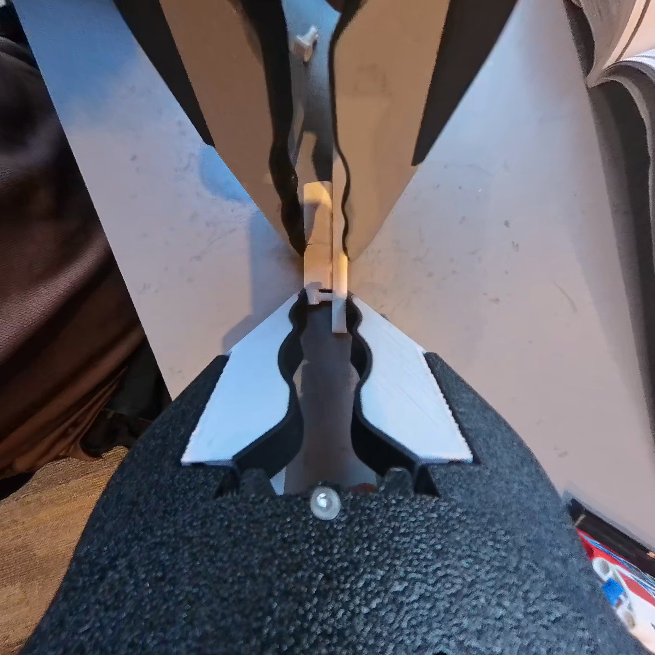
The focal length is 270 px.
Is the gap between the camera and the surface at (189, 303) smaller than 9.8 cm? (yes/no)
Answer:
No.
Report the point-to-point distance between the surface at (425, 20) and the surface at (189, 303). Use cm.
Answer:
Straight line: 14.9 cm.
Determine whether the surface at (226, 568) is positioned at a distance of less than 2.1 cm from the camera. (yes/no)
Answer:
No.
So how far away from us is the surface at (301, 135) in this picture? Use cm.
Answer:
15.2 cm or so.
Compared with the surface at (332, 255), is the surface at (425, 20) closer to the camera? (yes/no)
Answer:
Yes.
